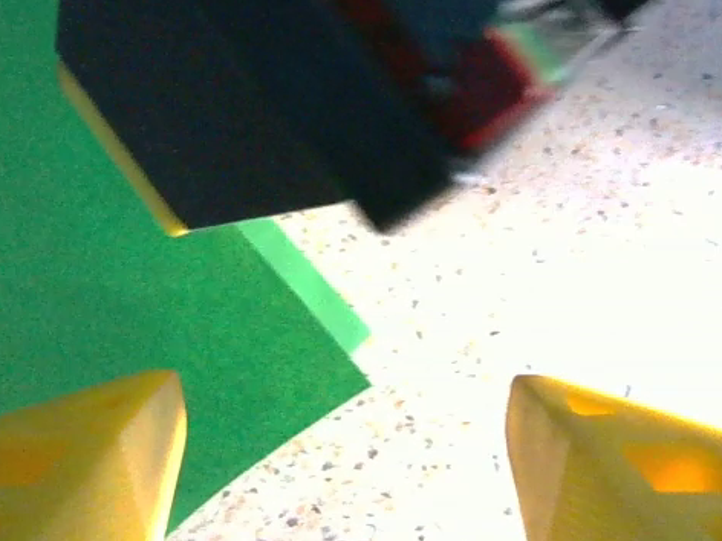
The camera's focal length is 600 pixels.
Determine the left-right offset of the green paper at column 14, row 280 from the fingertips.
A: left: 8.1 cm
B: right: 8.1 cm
A
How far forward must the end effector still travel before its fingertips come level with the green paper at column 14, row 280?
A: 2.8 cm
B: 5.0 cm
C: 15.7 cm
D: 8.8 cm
B
